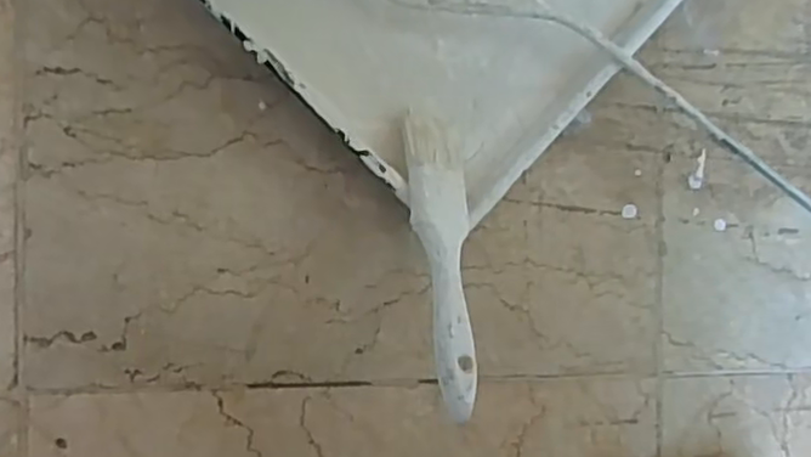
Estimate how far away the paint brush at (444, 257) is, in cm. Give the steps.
Edge pixels: (428, 116), (462, 422)
Actual size across the line of sight ≈ 17.0 cm
Size in the image = √((462 − 428)² + (422 − 116)²) = 308 px
Focal length ≈ 780 px
Distance from the camera = focal length × actual size ÷ size in the image = 780 × 17.0 ÷ 308 = 43.1 cm
